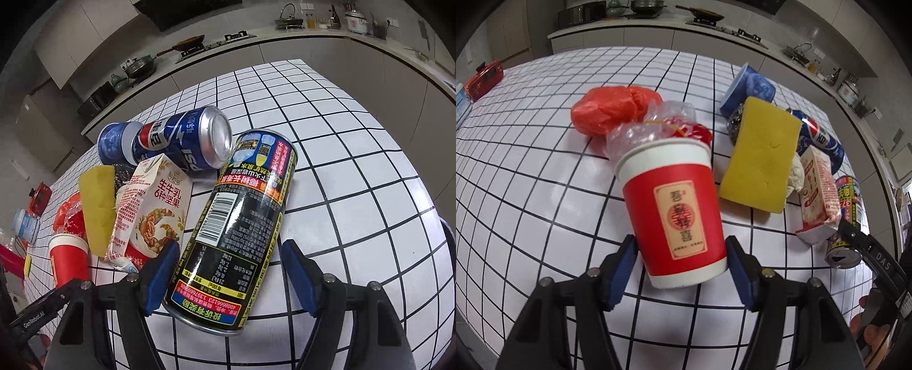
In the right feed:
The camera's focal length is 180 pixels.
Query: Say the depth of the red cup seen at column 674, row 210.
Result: The depth at the red cup seen at column 674, row 210 is 9.3 centimetres.
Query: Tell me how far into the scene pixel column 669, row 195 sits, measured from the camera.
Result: The camera sees pixel column 669, row 195 at a depth of 9.4 centimetres.
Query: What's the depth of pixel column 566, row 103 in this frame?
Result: Along the camera's viewing axis, pixel column 566, row 103 is 19.7 centimetres out.
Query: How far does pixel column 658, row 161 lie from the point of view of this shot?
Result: The distance between the lens and pixel column 658, row 161 is 9.5 centimetres.
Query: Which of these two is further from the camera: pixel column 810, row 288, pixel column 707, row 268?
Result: Comparing pixel column 707, row 268 and pixel column 810, row 288, the more distant object is pixel column 707, row 268.
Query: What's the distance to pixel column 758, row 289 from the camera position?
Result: The depth at pixel column 758, row 289 is 6.7 centimetres.
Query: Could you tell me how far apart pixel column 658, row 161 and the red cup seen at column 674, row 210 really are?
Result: The Euclidean distance from pixel column 658, row 161 to the red cup seen at column 674, row 210 measures 2.9 centimetres.
